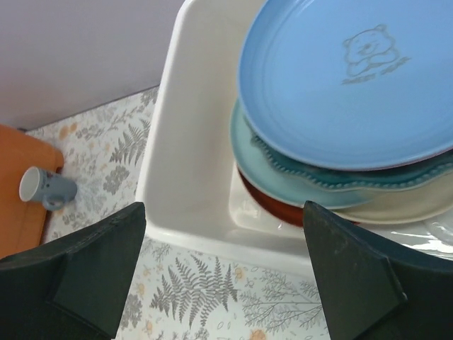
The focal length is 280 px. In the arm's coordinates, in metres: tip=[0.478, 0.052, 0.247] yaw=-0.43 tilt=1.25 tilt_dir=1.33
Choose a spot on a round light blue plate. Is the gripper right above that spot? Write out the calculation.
Round light blue plate: pixel (345, 81)
Spot straight below the gripper: (267, 224)
Error right in the image: about 0.065 m
Error up in the image: about 0.103 m
Image right, in the arm's axes = (cos(yaw), sin(yaw)) = (cos(-0.43), sin(-0.43)) = (0.909, -0.417)
Image up, in the arm's axes = (-sin(yaw), cos(yaw)) = (0.417, 0.909)
Move = error right * image right + error up * image up = 0.065 * (0.909, -0.417) + 0.103 * (0.417, 0.909) = (0.102, 0.067) m
New position = tip + move = (0.478, 0.052) + (0.102, 0.067) = (0.580, 0.119) m
Distance to move = sqrt(0.102^2 + 0.067^2) = 0.122 m
Lined up (within 0.02 m)? 0.122 >= 0.02, so no
